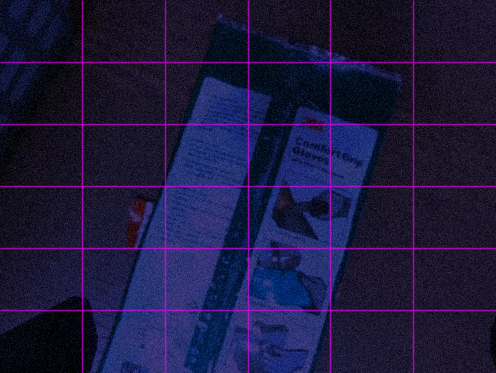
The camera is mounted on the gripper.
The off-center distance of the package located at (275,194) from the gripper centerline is 10 millimeters left.
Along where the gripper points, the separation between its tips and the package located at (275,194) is 189 millimeters.
